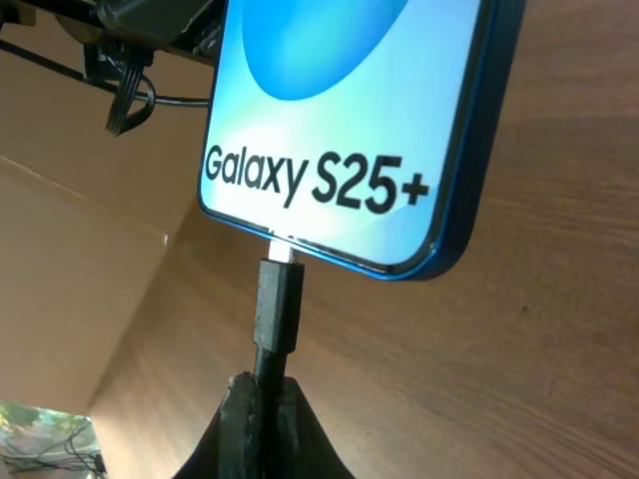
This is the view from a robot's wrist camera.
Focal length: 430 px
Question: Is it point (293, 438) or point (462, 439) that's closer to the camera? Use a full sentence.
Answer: The nearer to the camera, of point (293, 438) and point (462, 439), is point (293, 438).

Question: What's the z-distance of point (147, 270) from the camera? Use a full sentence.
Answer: Point (147, 270) appears at a camera distance of 33.5 inches.

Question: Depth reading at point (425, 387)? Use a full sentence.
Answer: From where the picture was taken, point (425, 387) is about 14.9 inches away.

